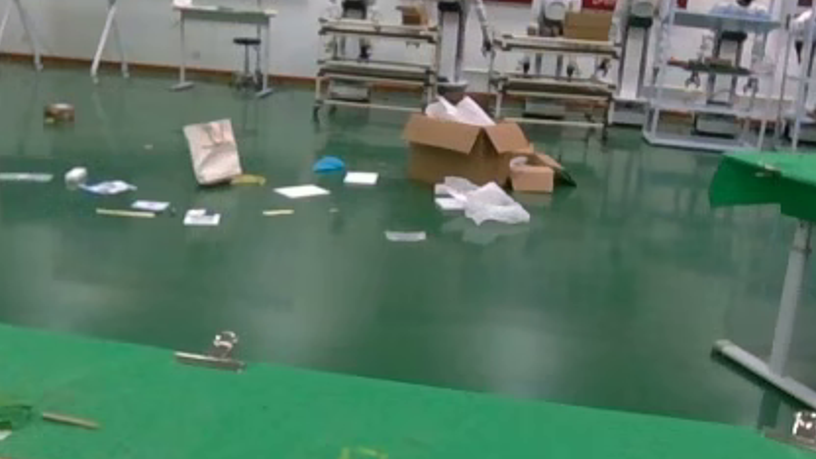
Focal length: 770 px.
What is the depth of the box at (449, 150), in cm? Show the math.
True size ≈ 57.5 cm
Edges: (411, 147), (512, 156)
Size in the image = sqrt((512 - 411)^2 + (156 - 147)^2) = 101 px
Depth = focal length * true size / size in the image = 770 * 57.5 / 101 = 438.4 cm
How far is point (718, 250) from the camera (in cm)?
364.9
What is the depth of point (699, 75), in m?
5.97
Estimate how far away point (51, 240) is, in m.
3.15
